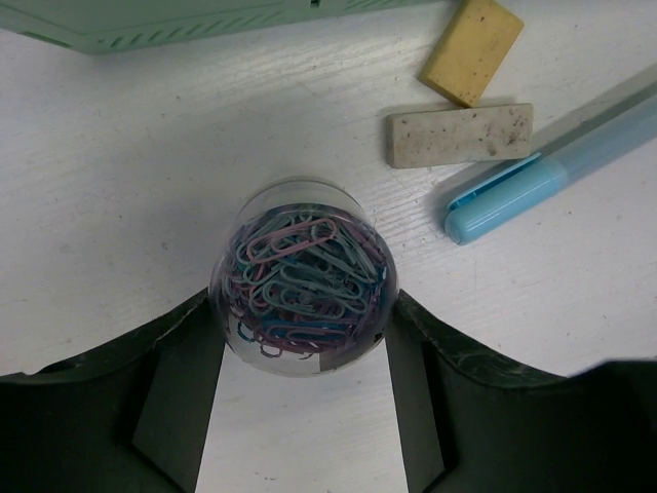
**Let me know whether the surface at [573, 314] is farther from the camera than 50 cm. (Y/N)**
N

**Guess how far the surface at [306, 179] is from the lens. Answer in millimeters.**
The surface at [306, 179] sits about 163 mm away.

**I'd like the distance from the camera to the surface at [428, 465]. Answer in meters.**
That's 0.062 m.

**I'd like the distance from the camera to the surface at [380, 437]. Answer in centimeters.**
Maybe 9.6 cm.

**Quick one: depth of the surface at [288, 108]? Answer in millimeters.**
It's roughly 154 mm from the lens.

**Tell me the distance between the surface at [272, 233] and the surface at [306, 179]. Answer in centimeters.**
They're about 5.3 cm apart.

